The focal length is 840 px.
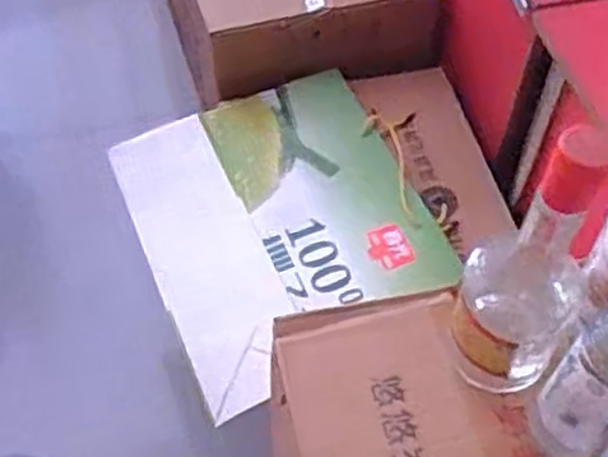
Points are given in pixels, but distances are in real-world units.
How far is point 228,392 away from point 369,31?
24.64 inches

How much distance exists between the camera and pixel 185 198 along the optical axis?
1.081 metres

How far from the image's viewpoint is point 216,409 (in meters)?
0.883

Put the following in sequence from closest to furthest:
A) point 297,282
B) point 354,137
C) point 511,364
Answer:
point 511,364 < point 297,282 < point 354,137

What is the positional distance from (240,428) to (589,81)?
35.31 inches

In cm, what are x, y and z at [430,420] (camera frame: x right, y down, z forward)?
(9.4, 14.3, 62.2)

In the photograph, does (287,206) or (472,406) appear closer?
(472,406)

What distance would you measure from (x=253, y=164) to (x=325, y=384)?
0.486m

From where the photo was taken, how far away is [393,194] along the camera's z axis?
1.024 m

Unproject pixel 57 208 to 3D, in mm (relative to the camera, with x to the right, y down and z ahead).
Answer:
(-463, -37, 1605)

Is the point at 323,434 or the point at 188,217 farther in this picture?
the point at 188,217

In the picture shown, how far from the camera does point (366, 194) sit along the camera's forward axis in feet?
3.398

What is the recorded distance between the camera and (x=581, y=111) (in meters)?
0.936

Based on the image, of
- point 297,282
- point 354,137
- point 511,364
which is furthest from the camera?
point 354,137

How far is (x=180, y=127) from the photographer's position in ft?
3.724

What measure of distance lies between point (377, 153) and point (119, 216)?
63.7cm

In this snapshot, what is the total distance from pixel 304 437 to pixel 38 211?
112.7 cm

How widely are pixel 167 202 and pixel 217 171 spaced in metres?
0.075

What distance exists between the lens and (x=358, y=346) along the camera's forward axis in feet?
2.155

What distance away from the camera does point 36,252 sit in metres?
1.581

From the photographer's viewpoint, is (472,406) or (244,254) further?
(244,254)

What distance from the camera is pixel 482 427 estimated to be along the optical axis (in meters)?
0.624

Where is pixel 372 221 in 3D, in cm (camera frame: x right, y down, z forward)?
(8.3, -0.8, 100.7)
